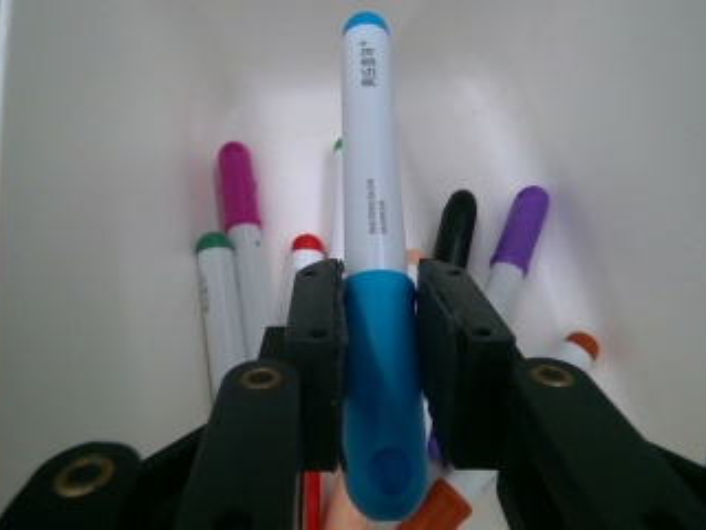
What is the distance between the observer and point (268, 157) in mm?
243

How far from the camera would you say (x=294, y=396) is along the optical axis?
0.063 m

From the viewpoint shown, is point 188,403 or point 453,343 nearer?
point 453,343

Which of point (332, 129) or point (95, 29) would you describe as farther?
point (332, 129)

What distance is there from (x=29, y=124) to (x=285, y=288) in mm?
140

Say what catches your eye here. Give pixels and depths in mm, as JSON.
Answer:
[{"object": "blue-capped marker", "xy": [373, 221], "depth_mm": 112}, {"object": "bin", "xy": [645, 166], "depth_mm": 181}]

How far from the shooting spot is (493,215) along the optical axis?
9.46 inches

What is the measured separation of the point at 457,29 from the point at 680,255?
143 millimetres

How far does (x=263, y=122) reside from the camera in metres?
0.247

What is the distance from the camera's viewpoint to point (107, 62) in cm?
13.2

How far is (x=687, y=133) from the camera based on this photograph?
0.161 metres

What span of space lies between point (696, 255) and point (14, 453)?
0.196m

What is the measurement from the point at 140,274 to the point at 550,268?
0.180 m

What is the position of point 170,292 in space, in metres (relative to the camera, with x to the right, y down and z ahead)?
(-0.062, 0.009, 0.161)

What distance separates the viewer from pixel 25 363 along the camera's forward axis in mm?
76

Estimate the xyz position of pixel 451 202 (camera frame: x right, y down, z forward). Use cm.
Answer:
(4.6, -3.0, 22.7)

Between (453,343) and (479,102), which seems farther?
(479,102)

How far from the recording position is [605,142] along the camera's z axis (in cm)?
19.8
